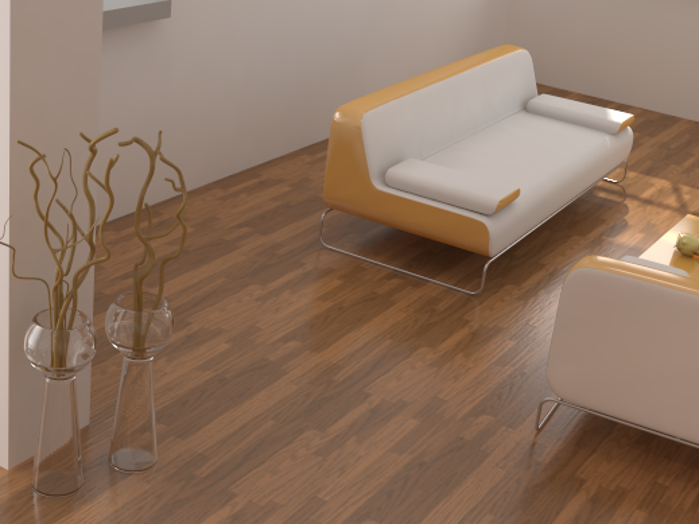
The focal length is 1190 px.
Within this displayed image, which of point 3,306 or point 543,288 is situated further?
point 543,288

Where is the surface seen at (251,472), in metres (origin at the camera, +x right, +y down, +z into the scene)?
(-0.30, 0.65, 3.69)

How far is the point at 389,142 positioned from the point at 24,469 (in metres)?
2.39

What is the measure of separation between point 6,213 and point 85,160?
0.31 meters

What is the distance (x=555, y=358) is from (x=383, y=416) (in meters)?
0.62

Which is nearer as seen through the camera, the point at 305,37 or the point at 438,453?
the point at 438,453

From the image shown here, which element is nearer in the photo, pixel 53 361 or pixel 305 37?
pixel 53 361

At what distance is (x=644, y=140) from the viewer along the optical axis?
7607 millimetres

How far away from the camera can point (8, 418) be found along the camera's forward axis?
11.4 ft

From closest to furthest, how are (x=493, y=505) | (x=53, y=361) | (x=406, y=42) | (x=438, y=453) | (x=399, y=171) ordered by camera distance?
(x=53, y=361) < (x=493, y=505) < (x=438, y=453) < (x=399, y=171) < (x=406, y=42)

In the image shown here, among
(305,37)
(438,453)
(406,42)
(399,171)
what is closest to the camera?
(438,453)

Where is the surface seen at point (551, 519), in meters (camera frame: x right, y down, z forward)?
(0.61, 0.78, 3.65)

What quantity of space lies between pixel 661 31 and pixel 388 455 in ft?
17.1

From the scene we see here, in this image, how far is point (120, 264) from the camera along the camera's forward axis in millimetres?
4994

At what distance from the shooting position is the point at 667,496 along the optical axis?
384 centimetres

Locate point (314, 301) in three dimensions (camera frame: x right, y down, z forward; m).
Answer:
(-0.14, 0.16, 4.88)

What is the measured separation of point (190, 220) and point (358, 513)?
232cm

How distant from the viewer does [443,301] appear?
5.02 m

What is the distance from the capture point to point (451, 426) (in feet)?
13.4

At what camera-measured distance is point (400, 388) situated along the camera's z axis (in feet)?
14.1

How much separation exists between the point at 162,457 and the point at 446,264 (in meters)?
2.04

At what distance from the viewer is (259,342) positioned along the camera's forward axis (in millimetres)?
4485

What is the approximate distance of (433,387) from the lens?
432 cm
